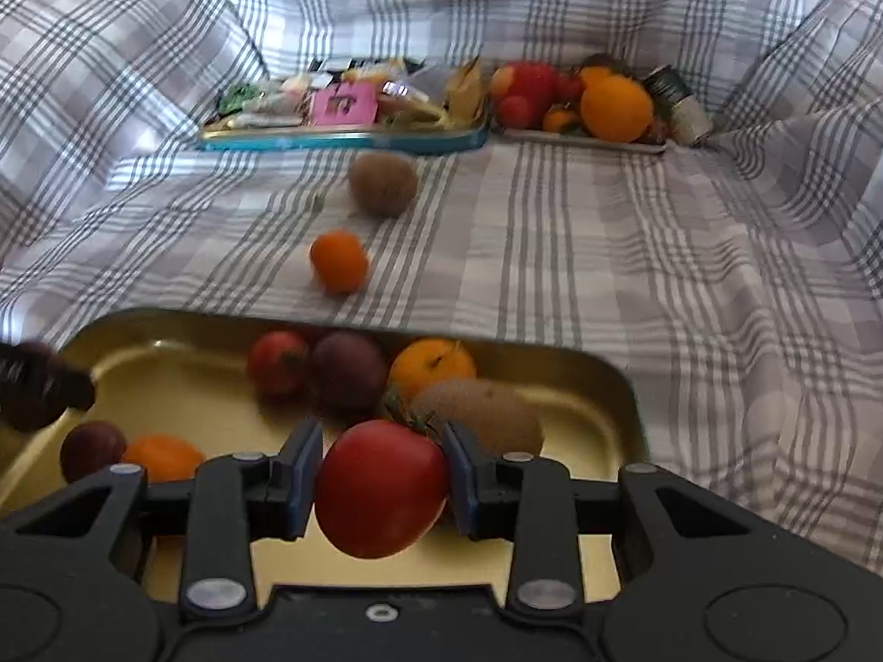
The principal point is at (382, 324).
camera frame is x forward, y left, z up. where is the kiwi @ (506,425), in inches?
(8.5, -1.9, -2.0)
